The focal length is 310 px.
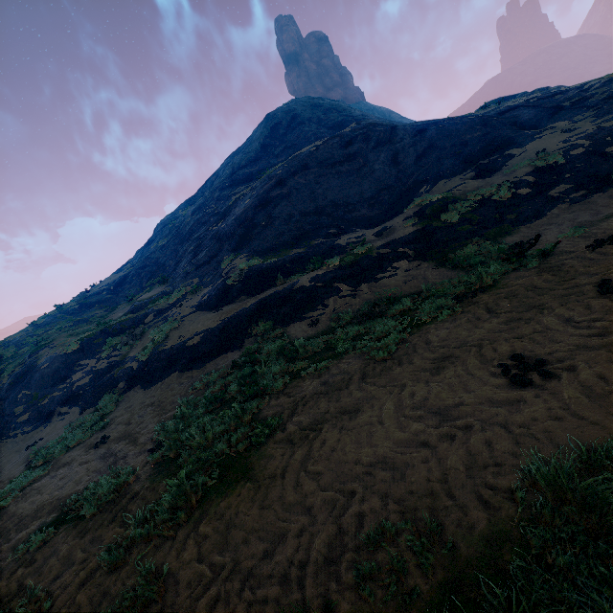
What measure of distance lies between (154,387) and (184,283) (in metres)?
9.76

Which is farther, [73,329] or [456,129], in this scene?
[73,329]

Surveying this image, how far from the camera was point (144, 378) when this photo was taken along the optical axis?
1246 centimetres

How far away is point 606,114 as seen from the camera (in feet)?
48.2

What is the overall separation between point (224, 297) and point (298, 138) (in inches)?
986

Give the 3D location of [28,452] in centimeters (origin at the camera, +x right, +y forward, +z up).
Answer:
(-1017, 1120, -534)

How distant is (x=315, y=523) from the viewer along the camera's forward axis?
2910 millimetres

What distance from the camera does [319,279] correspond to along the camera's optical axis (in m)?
12.2

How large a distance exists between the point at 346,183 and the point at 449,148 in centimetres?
647

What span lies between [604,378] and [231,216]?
22.1m

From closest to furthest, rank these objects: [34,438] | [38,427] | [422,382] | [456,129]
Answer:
[422,382] → [34,438] → [38,427] → [456,129]

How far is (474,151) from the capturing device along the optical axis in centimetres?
1750

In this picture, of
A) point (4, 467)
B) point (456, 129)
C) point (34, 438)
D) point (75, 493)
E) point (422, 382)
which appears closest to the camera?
point (422, 382)

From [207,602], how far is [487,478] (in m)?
2.58

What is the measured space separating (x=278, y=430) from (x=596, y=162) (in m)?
15.4

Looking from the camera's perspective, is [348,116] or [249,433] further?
[348,116]

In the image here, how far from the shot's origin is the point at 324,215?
726 inches

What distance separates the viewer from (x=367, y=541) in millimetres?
2436

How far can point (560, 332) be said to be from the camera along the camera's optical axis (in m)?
4.17

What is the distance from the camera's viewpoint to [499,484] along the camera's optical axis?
248 cm

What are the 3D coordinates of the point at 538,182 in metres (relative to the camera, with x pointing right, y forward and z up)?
(9.34, 12.32, 4.99)

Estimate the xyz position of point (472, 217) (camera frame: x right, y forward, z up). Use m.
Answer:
(6.62, 12.22, 3.53)

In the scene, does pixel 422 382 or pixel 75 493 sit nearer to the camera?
pixel 422 382
